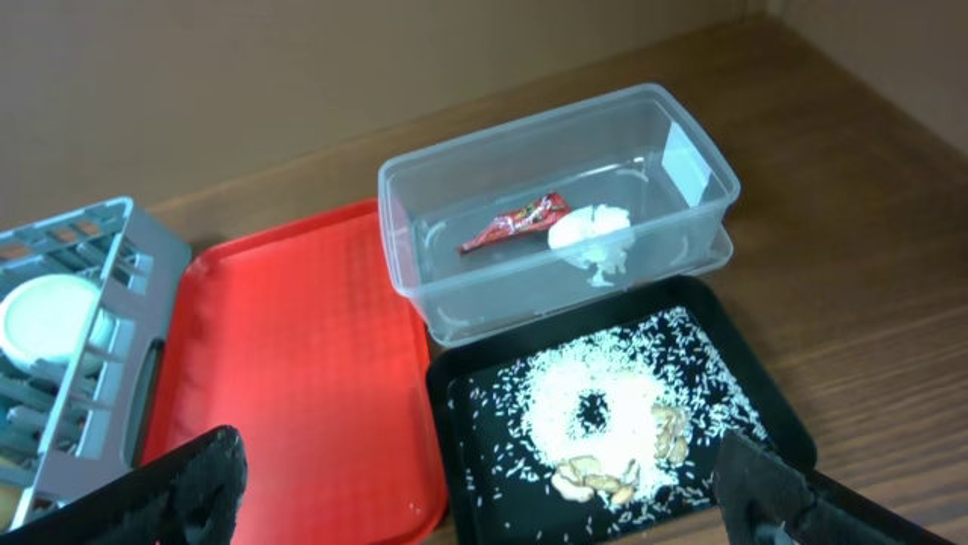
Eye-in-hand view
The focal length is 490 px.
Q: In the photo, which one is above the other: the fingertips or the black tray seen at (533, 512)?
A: the fingertips
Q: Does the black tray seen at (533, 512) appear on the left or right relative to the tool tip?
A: right
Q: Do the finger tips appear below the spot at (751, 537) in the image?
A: no
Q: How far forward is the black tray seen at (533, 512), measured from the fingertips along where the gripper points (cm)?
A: ~20.6 cm
